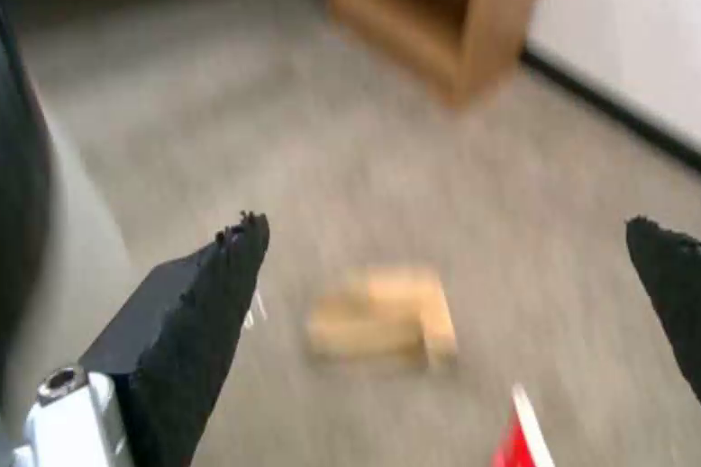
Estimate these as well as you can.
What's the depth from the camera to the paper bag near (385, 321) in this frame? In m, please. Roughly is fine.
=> 0.55 meters.
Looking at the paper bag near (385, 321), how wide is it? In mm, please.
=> Somewhere near 127 millimeters.
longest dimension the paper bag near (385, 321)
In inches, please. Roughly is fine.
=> 8 inches end to end.
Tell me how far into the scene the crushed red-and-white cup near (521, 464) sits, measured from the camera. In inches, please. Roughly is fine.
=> Close to 18 inches.
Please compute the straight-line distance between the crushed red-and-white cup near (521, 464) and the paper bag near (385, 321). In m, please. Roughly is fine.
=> The distance is about 0.20 meters.
